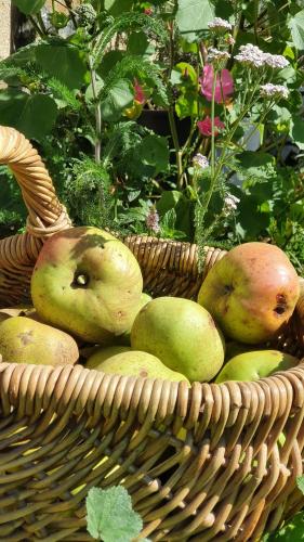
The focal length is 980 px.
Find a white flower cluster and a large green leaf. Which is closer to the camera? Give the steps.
White flower cluster: pixel (260, 57), depth ≈ 111.3 cm
Large green leaf: pixel (63, 63), depth ≈ 128.2 cm
Compare the depths: 111.3 < 128.2
Answer: white flower cluster
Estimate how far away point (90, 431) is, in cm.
82.8
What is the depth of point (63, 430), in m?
0.826
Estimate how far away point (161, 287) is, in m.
1.184
